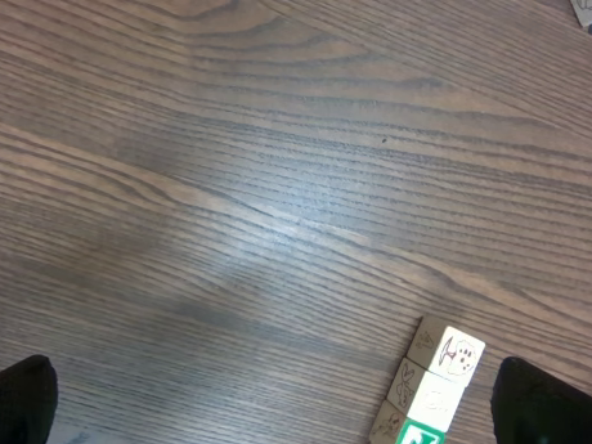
- camera depth of the printed symbol at (462, 355): 257 mm.
- the printed symbol at (462, 355) L/R: Right.
